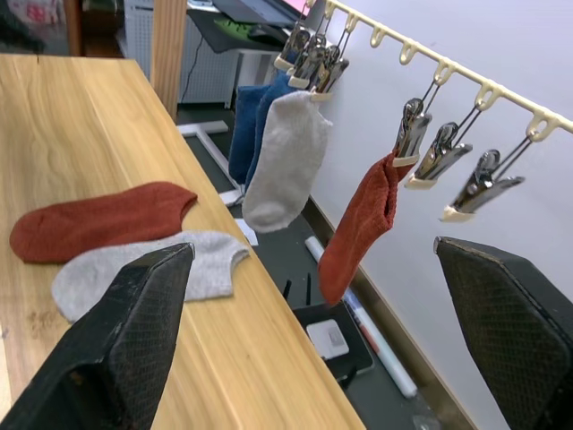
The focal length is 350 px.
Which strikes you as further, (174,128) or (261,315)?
(174,128)

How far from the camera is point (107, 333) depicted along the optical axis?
0.061 metres

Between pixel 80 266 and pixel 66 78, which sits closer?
pixel 80 266

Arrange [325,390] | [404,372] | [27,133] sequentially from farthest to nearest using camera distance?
[404,372]
[27,133]
[325,390]

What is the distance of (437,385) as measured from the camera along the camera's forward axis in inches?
39.11

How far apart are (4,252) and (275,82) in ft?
1.030

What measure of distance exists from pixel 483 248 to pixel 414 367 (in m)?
1.120

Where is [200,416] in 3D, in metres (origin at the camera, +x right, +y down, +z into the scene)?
(-0.067, 0.156, 0.268)

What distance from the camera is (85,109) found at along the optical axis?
492 mm

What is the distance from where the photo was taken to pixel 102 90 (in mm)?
531

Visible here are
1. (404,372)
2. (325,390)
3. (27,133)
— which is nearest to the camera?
(325,390)

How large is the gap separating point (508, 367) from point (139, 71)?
67.0 centimetres

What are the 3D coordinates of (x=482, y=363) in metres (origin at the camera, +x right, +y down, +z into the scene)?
(0.046, 0.035, 0.081)

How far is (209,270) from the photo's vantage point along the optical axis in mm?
352

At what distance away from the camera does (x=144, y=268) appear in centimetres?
7.8

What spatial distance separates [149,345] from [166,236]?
31.5 centimetres

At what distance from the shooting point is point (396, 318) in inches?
43.21

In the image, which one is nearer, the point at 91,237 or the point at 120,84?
the point at 91,237

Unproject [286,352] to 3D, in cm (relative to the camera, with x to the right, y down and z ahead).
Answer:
(0.0, 12.7, 32.0)

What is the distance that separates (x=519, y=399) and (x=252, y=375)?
0.262 m

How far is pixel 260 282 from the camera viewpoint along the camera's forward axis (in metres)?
0.364

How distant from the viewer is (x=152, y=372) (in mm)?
73

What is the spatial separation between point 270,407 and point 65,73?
0.562m
